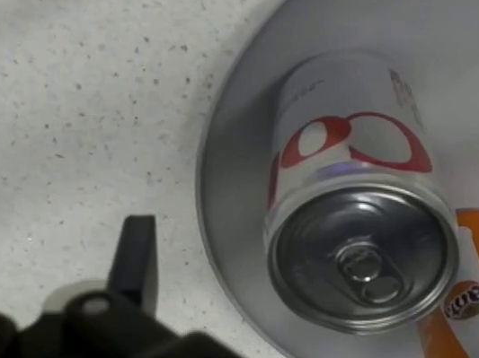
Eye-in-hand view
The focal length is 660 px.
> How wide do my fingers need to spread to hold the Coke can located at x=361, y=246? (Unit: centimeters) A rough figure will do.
5 centimeters
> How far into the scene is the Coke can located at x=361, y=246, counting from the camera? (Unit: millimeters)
186 millimeters
